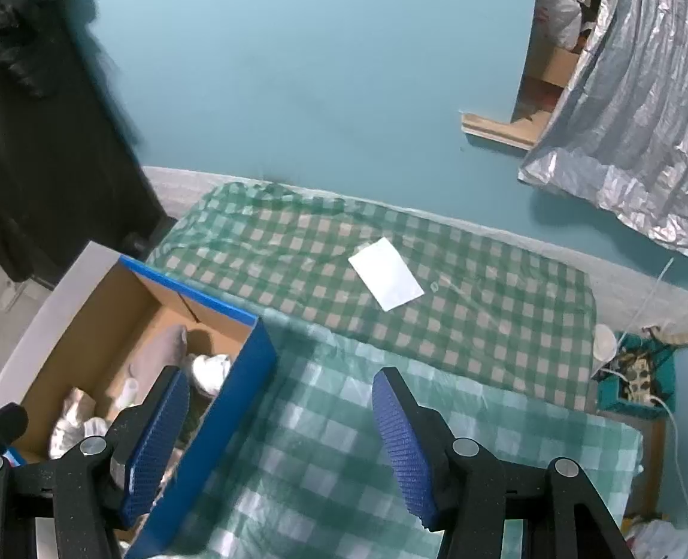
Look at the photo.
The surface at [17, 320] has a depth from the camera of 48.3 inches.
The range from the camera to the surface at [243, 557] is 12.4 inches.
The camera depth at the surface at [327, 163] is 35.7 inches.
The estimated depth of the surface at [367, 266] from the camera is 36.0 inches.
From the lens, the surface at [197, 422] is about 15.7 inches away.
As the crow flies, the surface at [457, 166] to the surface at [68, 408] is 34.1 inches.
